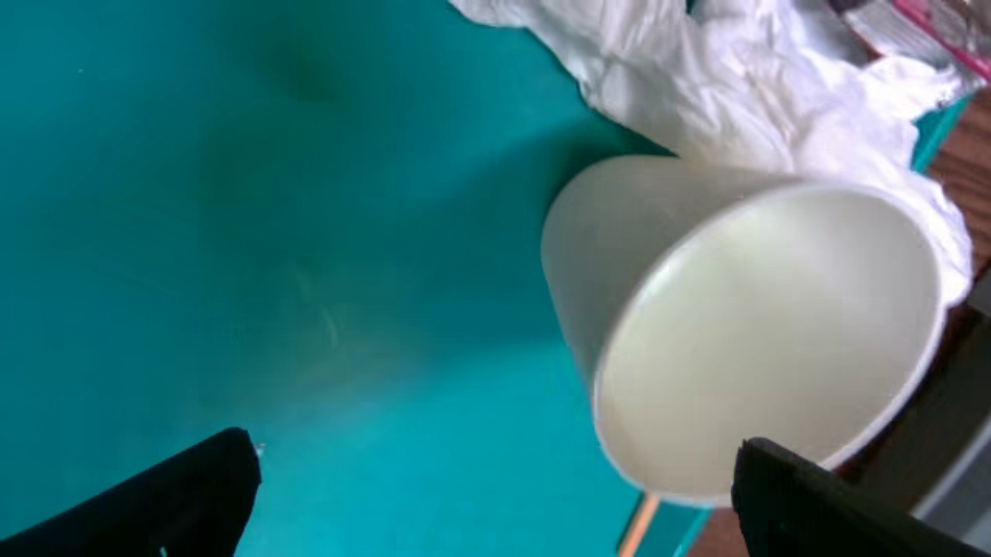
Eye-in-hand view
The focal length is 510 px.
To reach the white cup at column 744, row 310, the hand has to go right.
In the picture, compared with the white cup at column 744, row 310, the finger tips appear lower.
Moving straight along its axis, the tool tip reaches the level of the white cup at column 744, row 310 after 5.5 cm.
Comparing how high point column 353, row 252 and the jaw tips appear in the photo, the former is higher.
